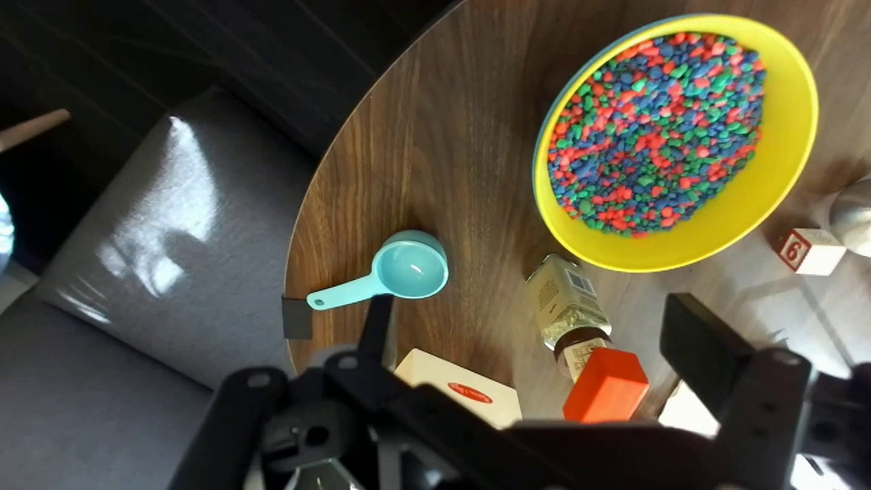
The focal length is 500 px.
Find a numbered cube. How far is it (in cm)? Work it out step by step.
Location: (812, 250)
Endpoints: (799, 273), (824, 230)
Span in pixels = √((824 − 799)² + (273 − 230)²) = 50 px
Real span ≈ 4.4 cm
Depth = focal length × real span ÷ span in pixels = 500 × 4.4 ÷ 50 = 44.0 cm
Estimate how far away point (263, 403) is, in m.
0.099
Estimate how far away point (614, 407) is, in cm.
31.1
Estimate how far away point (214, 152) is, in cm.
106.7
